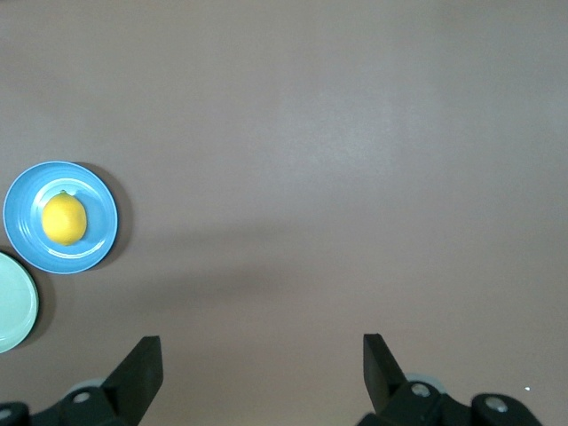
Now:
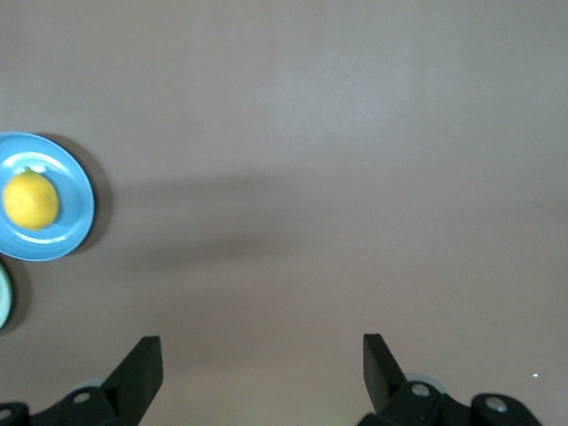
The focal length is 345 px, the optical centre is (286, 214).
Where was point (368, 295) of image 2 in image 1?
[364, 308]
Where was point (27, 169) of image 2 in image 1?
[62, 191]
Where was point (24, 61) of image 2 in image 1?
[68, 103]
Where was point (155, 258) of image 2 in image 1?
[169, 273]
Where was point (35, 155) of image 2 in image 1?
[70, 181]
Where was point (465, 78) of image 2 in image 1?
[440, 113]
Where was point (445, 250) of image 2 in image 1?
[433, 266]
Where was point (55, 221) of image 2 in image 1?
[82, 238]
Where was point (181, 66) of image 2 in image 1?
[197, 105]
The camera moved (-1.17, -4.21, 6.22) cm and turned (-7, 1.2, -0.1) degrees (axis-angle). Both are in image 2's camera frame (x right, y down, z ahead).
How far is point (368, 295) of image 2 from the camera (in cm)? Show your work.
In image 1: (364, 308)
Lens distortion: small
Corrected for the turn = (364, 308) rotated by (7, -1.2, 0.1) degrees = (354, 264)
Disparity in y = 264 - 295 = -31 px
Pixels from centre = 264 - 214 = 50 px
Depth = (focal length * move down - pixels from centre * move ahead) / disparity = (345 * (-4.21) - 50 * 6.22) / (-31) = (-1452.45 - 311) / (-31) = -1763.45 / (-31) = 56.9 cm
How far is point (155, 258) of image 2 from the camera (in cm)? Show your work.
In image 1: (169, 273)
Lens distortion: small
Corrected for the turn = (169, 273) rotated by (7, -1.2, 0.1) degrees = (162, 230)
Disparity in y = 230 - 258 = -28 px
Pixels from centre = 230 - 214 = 16 px
Depth = (focal length * move down - pixels from centre * move ahead) / disparity = (345 * (-4.21) - 16 * 6.22) / (-28) = (-1452.45 - 99.52) / (-28) = -1551.97 / (-28) = 55.4 cm
